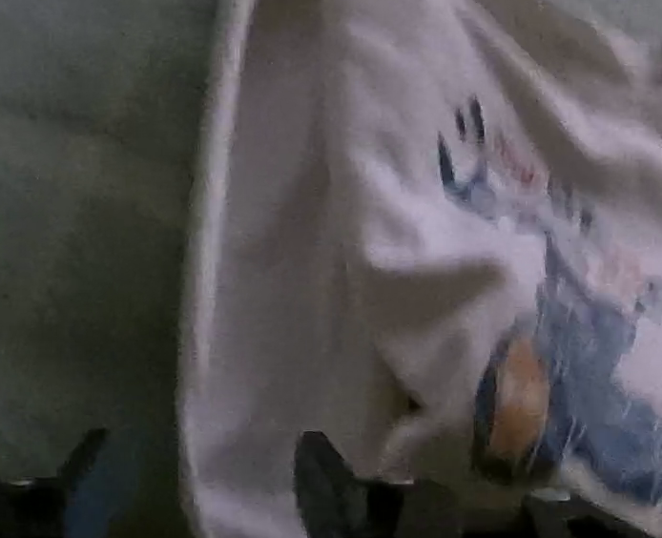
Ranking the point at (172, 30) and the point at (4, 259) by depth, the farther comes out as the point at (172, 30).
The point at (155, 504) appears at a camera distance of 18.7 cm.
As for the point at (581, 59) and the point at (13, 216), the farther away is the point at (581, 59).
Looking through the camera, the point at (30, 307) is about 18.4 cm away.
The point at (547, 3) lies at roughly 31.0 cm from the camera.
